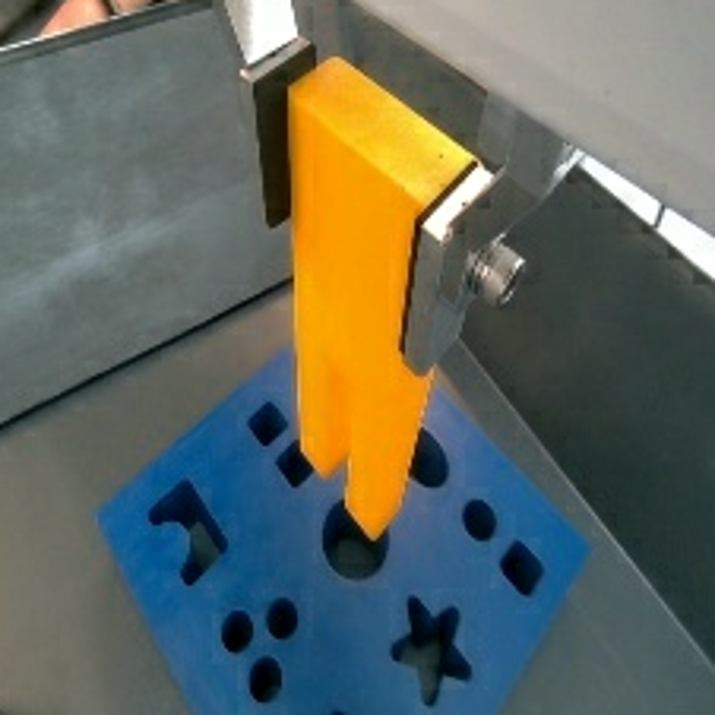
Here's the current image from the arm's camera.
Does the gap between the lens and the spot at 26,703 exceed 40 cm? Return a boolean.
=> false
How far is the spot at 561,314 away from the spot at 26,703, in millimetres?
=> 420 mm
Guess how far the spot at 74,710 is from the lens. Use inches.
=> 12 in
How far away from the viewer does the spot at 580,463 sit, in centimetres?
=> 40 cm
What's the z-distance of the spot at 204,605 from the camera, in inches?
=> 11 in
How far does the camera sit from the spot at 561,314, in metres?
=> 0.39 m
